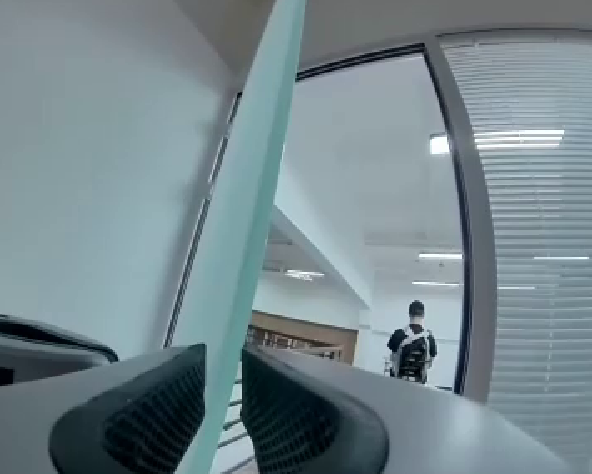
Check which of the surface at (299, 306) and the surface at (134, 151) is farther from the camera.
The surface at (299, 306).
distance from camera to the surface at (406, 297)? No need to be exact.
Approx. 5.6 m.
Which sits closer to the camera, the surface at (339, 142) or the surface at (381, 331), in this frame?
The surface at (339, 142).
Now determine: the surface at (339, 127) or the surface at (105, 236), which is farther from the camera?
The surface at (339, 127).
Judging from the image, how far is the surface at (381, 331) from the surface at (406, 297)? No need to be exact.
Approx. 0.9 m.
